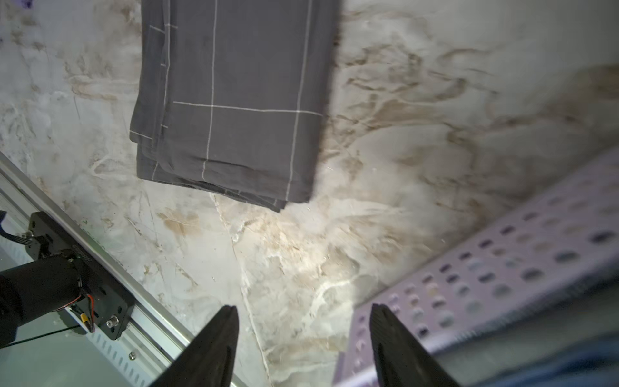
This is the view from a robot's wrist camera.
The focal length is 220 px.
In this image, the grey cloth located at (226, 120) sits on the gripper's left.
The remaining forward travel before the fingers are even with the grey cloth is 5.7 in.
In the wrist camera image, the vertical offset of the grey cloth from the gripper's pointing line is 2.1 in up.
